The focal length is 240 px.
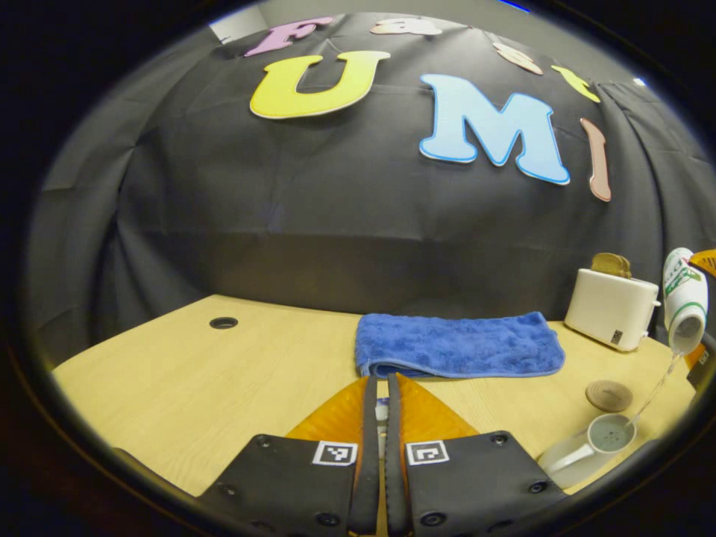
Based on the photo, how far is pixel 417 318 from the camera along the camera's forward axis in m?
0.45

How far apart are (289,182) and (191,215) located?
298 millimetres

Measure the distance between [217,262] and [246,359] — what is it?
36.4cm

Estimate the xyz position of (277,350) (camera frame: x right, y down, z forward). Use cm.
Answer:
(-13.0, 14.4, 34.4)

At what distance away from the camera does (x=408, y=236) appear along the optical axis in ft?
1.62

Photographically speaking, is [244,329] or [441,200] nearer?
[244,329]

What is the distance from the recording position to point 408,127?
44.9cm

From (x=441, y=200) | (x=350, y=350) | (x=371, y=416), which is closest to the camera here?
(x=371, y=416)

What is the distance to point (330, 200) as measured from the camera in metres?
0.50

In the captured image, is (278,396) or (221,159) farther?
(221,159)

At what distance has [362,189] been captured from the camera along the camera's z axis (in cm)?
48.6

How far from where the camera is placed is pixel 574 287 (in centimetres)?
46.5

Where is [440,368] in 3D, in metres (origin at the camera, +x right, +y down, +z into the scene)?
(0.109, 0.155, 0.289)

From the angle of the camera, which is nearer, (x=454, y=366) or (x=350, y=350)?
(x=454, y=366)

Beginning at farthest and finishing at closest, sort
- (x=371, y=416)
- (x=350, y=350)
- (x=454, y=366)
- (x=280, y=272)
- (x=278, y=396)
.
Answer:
(x=280, y=272), (x=350, y=350), (x=454, y=366), (x=278, y=396), (x=371, y=416)

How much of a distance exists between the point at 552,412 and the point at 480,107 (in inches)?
28.22

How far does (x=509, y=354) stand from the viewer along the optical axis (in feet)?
1.00

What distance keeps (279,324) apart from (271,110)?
0.55m

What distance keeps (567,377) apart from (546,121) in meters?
0.70

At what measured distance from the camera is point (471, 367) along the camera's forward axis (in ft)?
0.96

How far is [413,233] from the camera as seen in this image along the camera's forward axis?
0.49 meters

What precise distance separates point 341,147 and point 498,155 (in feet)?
1.18

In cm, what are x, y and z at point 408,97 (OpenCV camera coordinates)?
(10.6, -47.6, 43.5)
